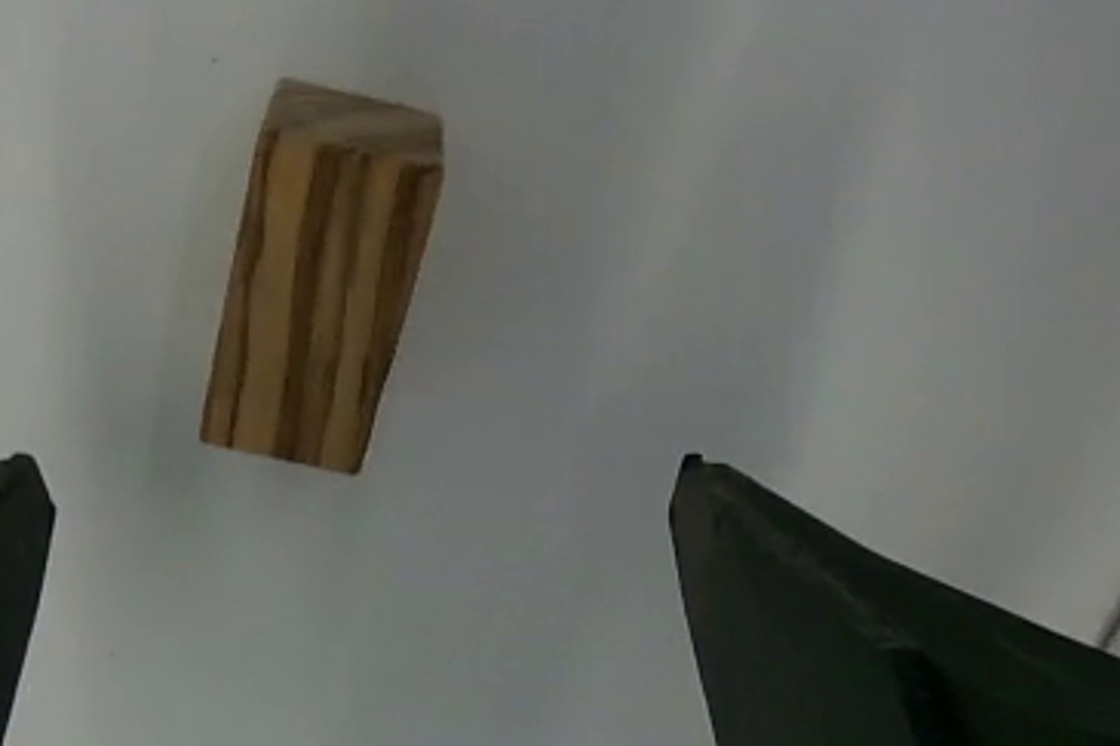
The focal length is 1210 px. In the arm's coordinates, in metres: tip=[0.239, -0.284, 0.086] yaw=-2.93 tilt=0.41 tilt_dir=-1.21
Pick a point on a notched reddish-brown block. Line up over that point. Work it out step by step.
Notched reddish-brown block: at (345, 185)
Where the gripper would land: (384, 310)
Error right in the image ≈ -0.006 m
Error up in the image ≈ 0.022 m
Image right, in the arm's axes = (cos(yaw), sin(yaw)) = (cos(-2.93), sin(-2.93)) = (-0.978, -0.210)
Image up, in the arm's axes = (-sin(yaw), cos(yaw)) = (0.210, -0.978)
Move = error right × image right + error up × image up = -0.006 × (-0.978, -0.210) + 0.022 × (0.210, -0.978) = (0.010, -0.020) m
Goal = tip + move = (0.239, -0.284) + (0.010, -0.020) = (0.249, -0.304) m
Distance to move = √(0.010² + (-0.020)²) = 0.022 m
Lined up before the move (within 0.02 m)? 0.022 ≥ 0.02, so no
